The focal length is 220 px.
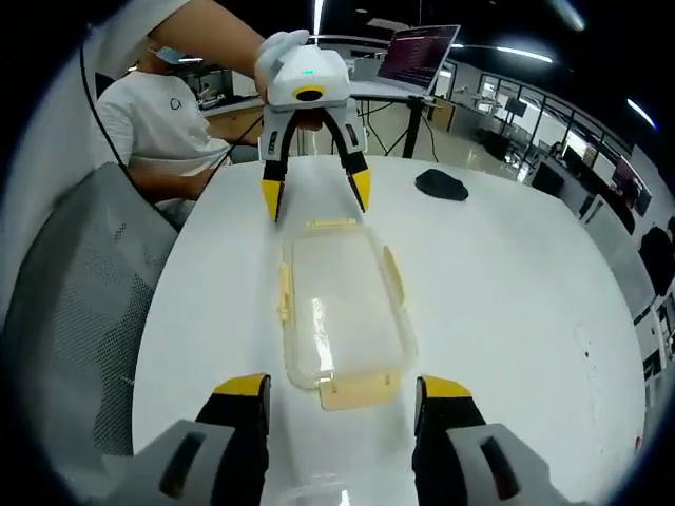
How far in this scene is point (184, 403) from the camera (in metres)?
0.133

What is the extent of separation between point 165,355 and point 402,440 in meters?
0.227

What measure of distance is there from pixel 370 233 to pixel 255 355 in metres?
0.191

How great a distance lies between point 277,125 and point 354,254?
0.555 feet

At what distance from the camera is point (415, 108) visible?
51.7 cm

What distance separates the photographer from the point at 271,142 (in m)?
0.204

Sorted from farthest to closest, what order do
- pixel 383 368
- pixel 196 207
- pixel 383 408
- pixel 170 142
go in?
pixel 170 142 → pixel 196 207 → pixel 383 368 → pixel 383 408

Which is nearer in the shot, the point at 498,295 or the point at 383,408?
the point at 383,408

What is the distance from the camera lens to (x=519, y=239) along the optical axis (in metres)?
0.296

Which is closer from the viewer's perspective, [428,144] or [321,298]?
[321,298]

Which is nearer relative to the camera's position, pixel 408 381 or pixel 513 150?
pixel 408 381

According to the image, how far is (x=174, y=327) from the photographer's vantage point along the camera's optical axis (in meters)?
0.178

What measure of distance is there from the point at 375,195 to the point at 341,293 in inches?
7.49

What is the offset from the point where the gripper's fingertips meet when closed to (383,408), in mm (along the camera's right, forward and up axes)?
(24, 21, -55)

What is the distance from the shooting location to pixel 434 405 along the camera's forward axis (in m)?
0.074

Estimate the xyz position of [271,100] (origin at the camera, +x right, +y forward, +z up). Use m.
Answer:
(-0.064, 0.160, 0.160)

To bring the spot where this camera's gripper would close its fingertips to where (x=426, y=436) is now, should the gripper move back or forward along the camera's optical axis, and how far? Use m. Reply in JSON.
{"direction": "back", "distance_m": 0.064}

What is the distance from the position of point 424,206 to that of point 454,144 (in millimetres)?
3643

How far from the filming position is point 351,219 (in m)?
0.287

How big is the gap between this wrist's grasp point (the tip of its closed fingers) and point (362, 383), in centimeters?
5.0

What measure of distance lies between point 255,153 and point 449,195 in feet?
2.318

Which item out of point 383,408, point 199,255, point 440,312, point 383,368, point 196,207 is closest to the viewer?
point 383,408

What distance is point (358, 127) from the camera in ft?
0.667

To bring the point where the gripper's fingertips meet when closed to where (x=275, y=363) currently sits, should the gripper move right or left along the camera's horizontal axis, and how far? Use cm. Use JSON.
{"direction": "left", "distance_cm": 6.4}

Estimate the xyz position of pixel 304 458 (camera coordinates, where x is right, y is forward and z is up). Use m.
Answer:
(-0.026, 0.120, -0.142)

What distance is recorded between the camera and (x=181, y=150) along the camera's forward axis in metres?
0.496

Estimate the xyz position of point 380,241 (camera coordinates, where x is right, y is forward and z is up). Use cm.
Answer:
(5.0, 26.4, 3.2)
